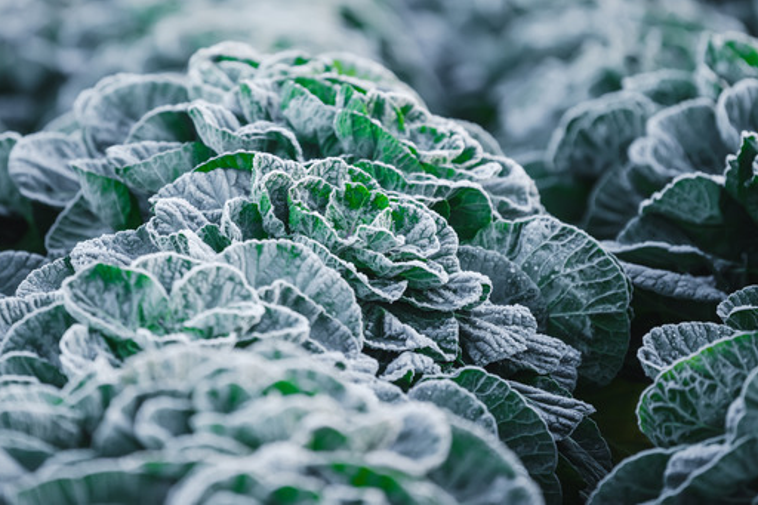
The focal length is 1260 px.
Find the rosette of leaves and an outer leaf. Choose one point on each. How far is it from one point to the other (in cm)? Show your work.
Rosette of leaves: pixel (422, 283), depth ≈ 85.9 cm
Outer leaf: pixel (570, 288), depth ≈ 94.1 cm
Gap in the image plane ≈ 12.0 cm
Depth gap = 94.1 - 85.9 = 8.2 cm
Total distance = √(gap in the image plane² + depth gap²) = √(12.0² + 8.2²) = 14.5 cm
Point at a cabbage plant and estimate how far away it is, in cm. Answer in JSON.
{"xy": [219, 123], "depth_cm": 94.6}
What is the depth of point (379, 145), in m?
0.936
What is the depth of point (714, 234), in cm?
105.8
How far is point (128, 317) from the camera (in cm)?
76.3
